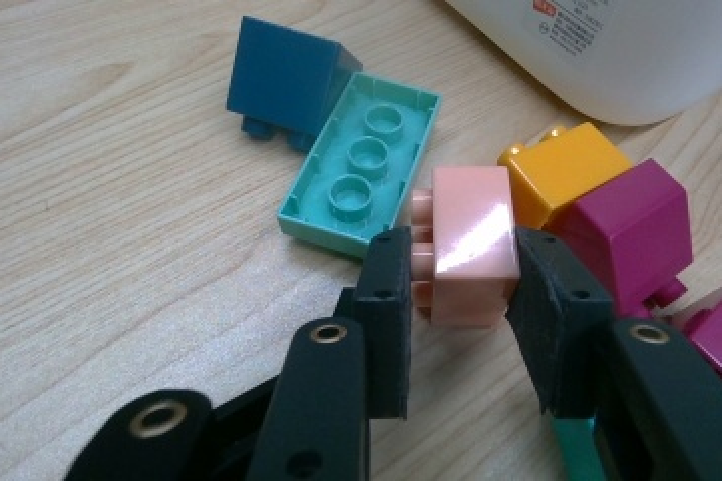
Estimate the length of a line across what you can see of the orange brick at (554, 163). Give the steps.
Physical size ≈ 1.9 cm
Edges: (540, 141), (578, 198)
Size in pixels = √((578 - 540)² + (198 - 141)²) = 69 px
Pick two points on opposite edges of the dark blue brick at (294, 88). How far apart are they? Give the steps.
Physical size ≈ 3.2 cm
Edges: (234, 69), (335, 102)
Size in pixels = √((335 - 234)² + (102 - 69)²) = 106 px
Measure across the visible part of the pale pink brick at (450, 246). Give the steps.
Physical size ≈ 2.1 cm
Edges: (414, 246), (516, 246)
Size in pixels = 516 - 414 = 102 px
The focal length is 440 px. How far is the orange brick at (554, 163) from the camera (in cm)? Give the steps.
Distance from the camera = focal length · physical size / size in pixels = 440 · 1.9 / 69 = 12.1 cm
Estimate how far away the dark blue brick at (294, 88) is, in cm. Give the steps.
Distance from the camera = focal length · physical size / size in pixels = 440 · 3.2 / 106 = 13.3 cm
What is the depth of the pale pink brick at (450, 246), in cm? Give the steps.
Distance from the camera = focal length · physical size / size in pixels = 440 · 2.1 / 102 = 9.1 cm
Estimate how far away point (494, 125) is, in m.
0.17
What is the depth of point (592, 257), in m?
0.11
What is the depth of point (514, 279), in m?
0.09
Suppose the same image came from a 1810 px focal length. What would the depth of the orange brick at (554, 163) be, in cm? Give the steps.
Distance from the camera = focal length · physical size / size in pixels = 1810 · 1.9 / 69 = 49.8 cm
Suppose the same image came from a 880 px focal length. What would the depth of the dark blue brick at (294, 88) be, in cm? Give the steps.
Distance from the camera = focal length · physical size / size in pixels = 880 · 3.2 / 106 = 26.6 cm
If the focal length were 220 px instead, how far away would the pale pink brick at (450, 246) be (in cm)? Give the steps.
Distance from the camera = focal length · physical size / size in pixels = 220 · 2.1 / 102 = 4.5 cm
